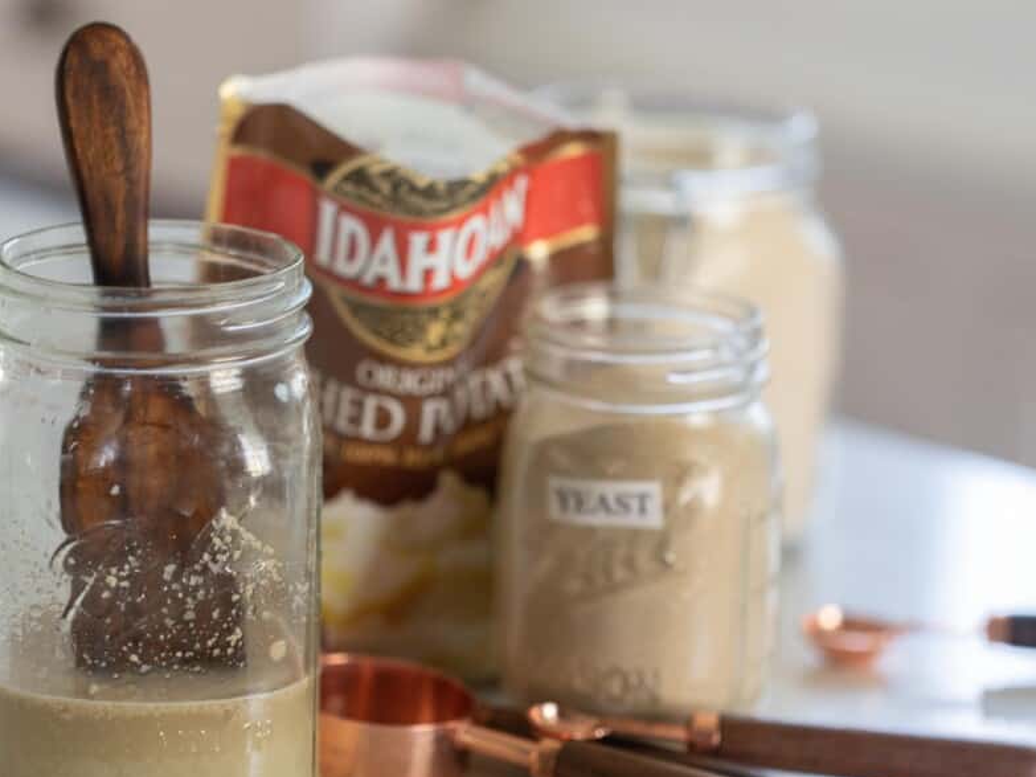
Q1. Give me the range from the camera to the copper measuring cup at column 437, row 739. Roughly is fine.
A1. 89 centimeters

Q2. Need depth of the bag of instant potatoes from the camera. Roughly is fine.
A2. 95 centimeters

Q3. Need depth of the point at column 638, row 400 from the camera. Roughly is fine.
A3. 94 centimeters

Q4. Let me know the depth of the glass mason jar at column 736, row 238. Roughly is fine.
A4. 110 centimeters

Q5. How far would I have to move to get from the wooden spoon at column 134, row 413 to the bag of instant potatoes at column 413, row 314 in a straight line? Roughly is fine.
A5. 16 centimeters

